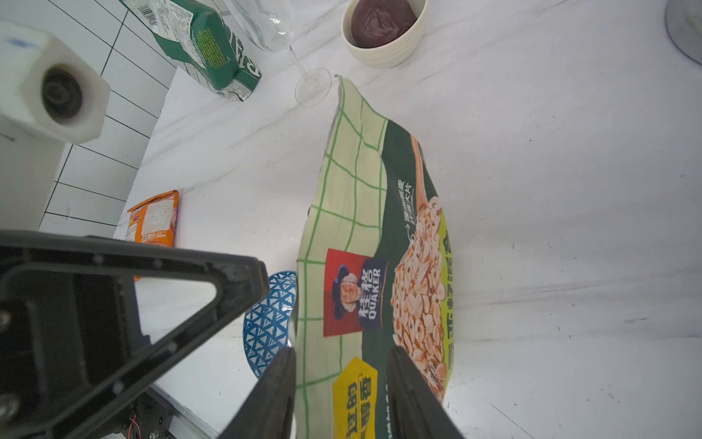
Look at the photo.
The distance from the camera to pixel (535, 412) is 0.221 metres.
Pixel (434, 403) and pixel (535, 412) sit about 0.248 metres from each other.
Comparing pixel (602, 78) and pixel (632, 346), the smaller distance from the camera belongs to pixel (632, 346).
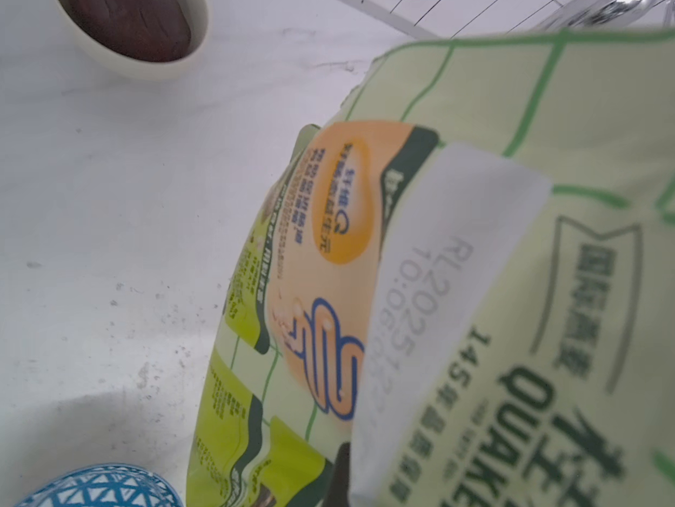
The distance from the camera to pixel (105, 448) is 0.296 metres.
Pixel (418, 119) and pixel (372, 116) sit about 0.014 metres from each other.
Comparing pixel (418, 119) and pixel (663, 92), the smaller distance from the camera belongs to pixel (663, 92).
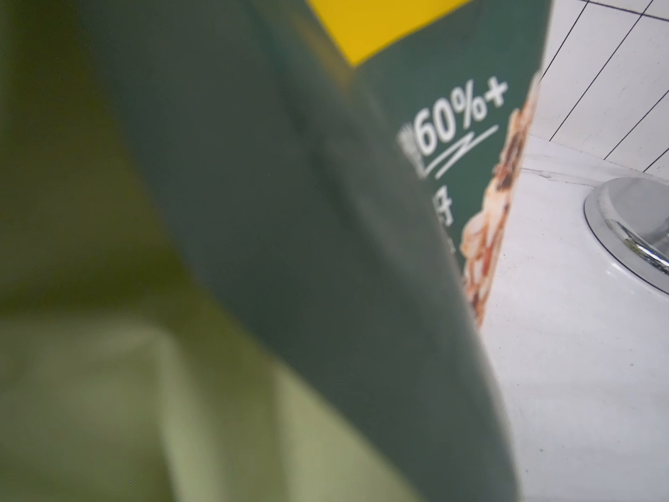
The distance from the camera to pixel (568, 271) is 0.257 metres.
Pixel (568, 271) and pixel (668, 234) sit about 0.111 metres from each other.
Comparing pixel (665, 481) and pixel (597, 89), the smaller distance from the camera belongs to pixel (665, 481).
